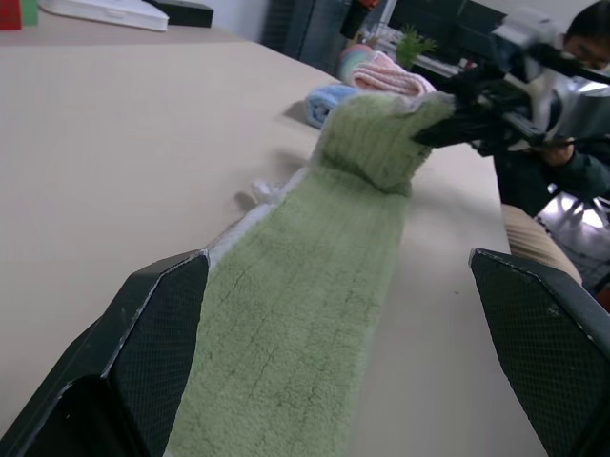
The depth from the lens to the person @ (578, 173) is 88.0 centimeters.
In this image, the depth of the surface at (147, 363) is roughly 6.6 centimeters.
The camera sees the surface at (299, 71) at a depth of 78.0 centimeters.
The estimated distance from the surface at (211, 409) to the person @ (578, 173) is 102.8 centimeters.
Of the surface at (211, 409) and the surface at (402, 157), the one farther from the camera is the surface at (402, 157).
